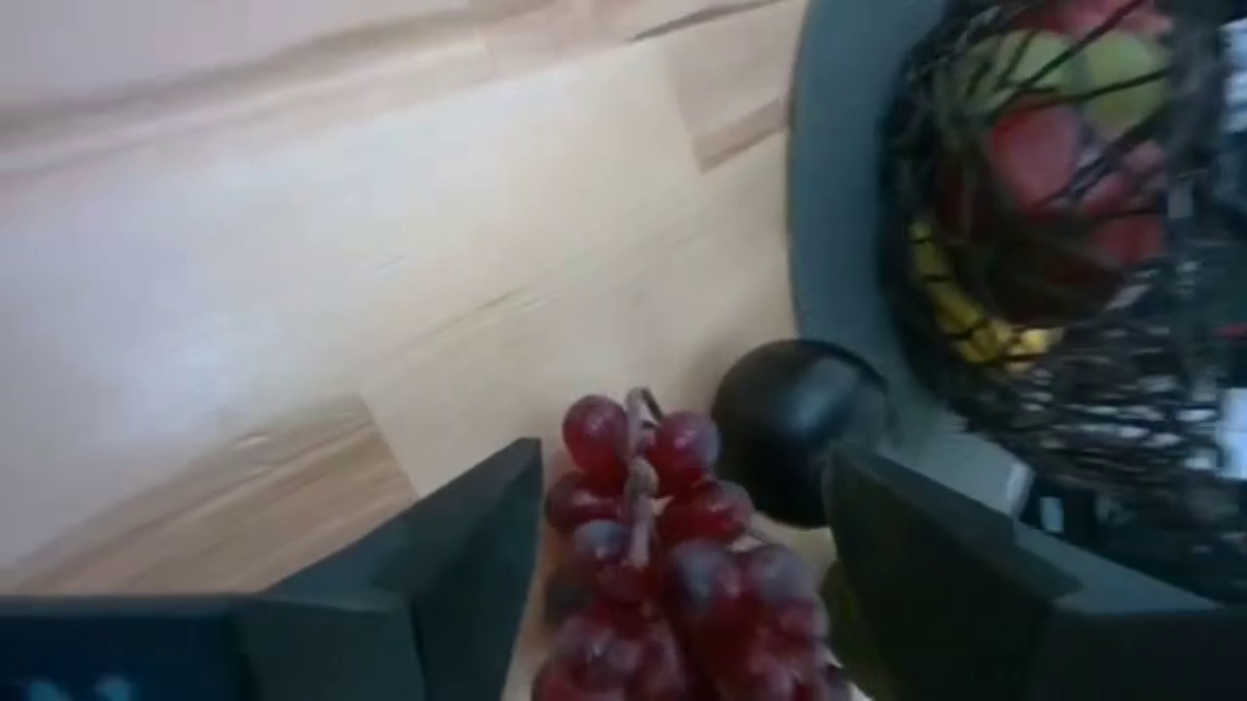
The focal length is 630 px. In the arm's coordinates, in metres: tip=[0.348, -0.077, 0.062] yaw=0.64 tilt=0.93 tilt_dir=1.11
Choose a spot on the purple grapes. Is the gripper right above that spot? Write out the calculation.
Purple grapes: at (659, 550)
Where the gripper would land: (425, 437)
Error right in the image ~ 0.020 m
Error up in the image ~ -0.022 m
Image right, in the arm's axes = (cos(yaw), sin(yaw)) = (cos(0.64), sin(0.64)) = (0.802, 0.597)
Image up, in the arm's axes = (-sin(yaw), cos(yaw)) = (-0.597, 0.802)
Move = error right * image right + error up * image up = 0.020 * (0.802, 0.597) + (-0.022) * (-0.597, 0.802) = (0.029, -0.006) m
Target = tip + move = (0.348, -0.077) + (0.029, -0.006) = (0.377, -0.083) m
Distance to move = sqrt(0.029**2 + (-0.006)**2) = 0.030 m
Lined up (within 0.02 m)? 0.030 >= 0.02, so no
